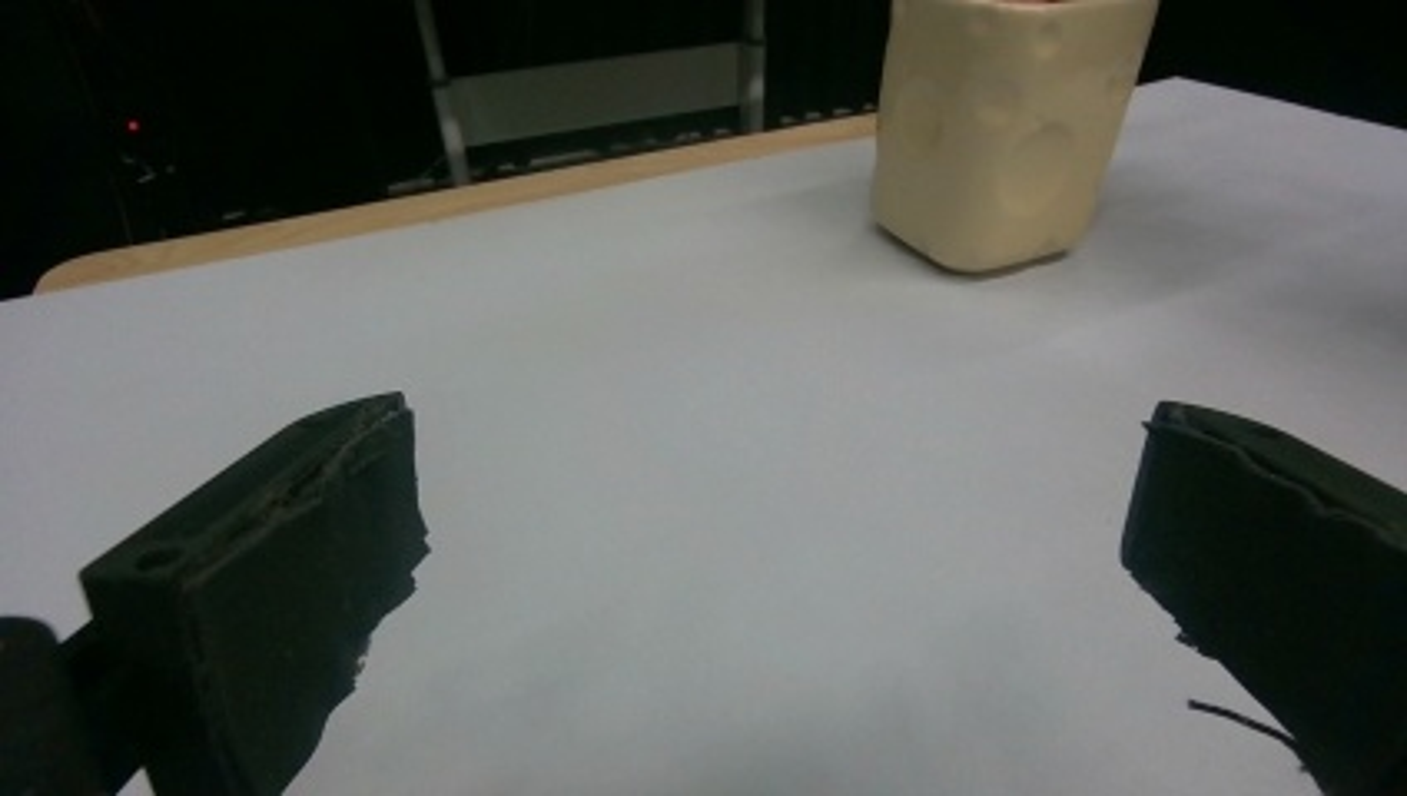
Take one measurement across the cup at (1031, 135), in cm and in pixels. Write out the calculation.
Real size ≈ 10.1 cm
Opposite edges: (876, 123), (1118, 142)
Apparent size = √((1118 - 876)² + (142 - 123)²) = 243 px
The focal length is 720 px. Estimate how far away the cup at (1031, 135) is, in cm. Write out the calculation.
Depth = focal length × real size / apparent size = 720 × 10.1 / 243 = 29.9 cm
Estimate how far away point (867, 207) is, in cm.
39.3
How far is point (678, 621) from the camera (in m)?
0.184
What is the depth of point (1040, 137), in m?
0.285
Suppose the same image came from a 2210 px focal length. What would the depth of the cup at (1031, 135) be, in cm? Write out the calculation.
Depth = focal length × real size / apparent size = 2210 × 10.1 / 243 = 91.9 cm
